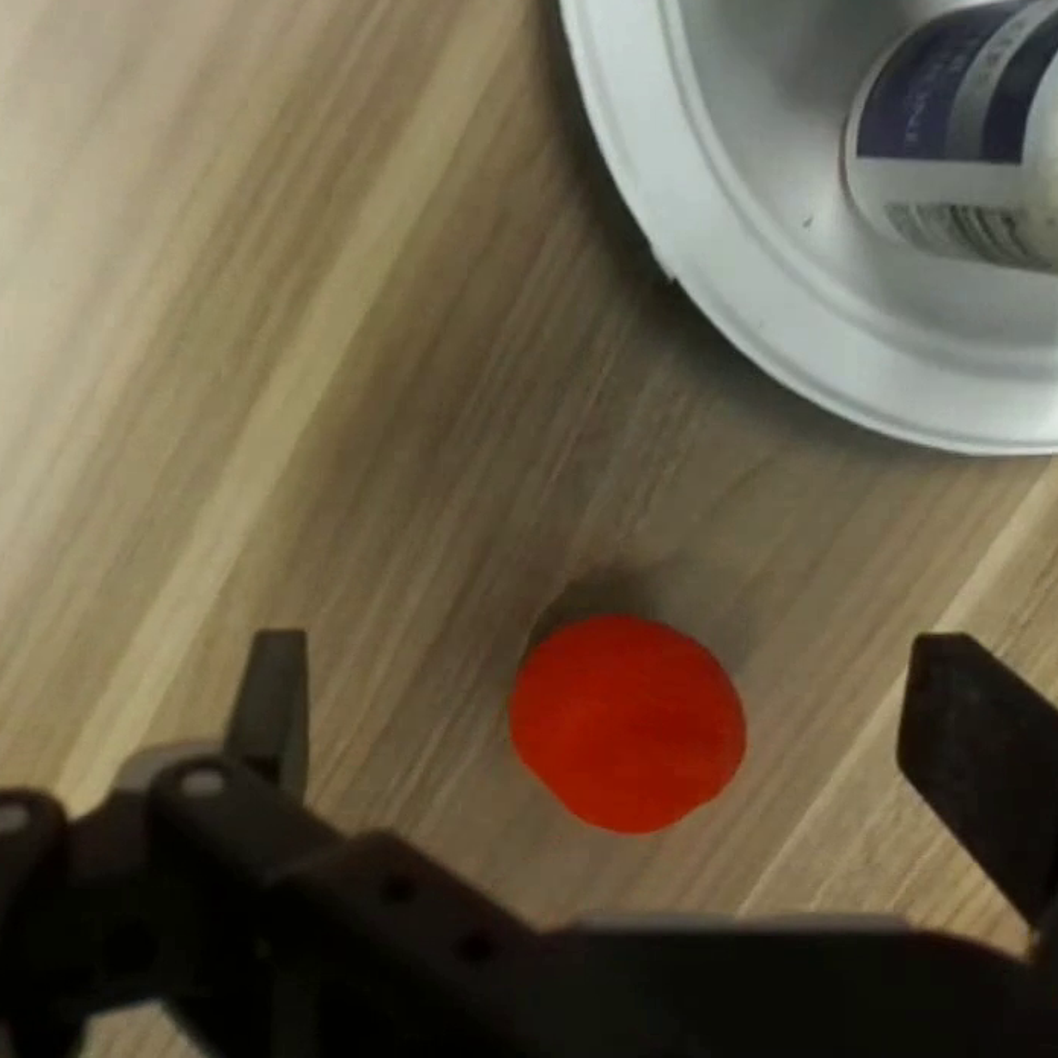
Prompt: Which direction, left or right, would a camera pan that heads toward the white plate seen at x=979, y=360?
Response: right

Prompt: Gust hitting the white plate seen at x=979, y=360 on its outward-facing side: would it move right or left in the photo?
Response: left

